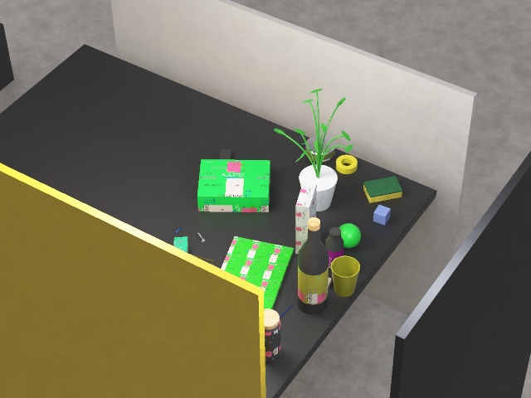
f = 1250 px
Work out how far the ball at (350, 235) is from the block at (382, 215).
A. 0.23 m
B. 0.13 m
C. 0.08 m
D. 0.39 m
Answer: B
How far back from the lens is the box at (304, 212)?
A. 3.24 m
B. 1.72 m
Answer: A
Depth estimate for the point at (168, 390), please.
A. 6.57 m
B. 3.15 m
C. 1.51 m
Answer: B
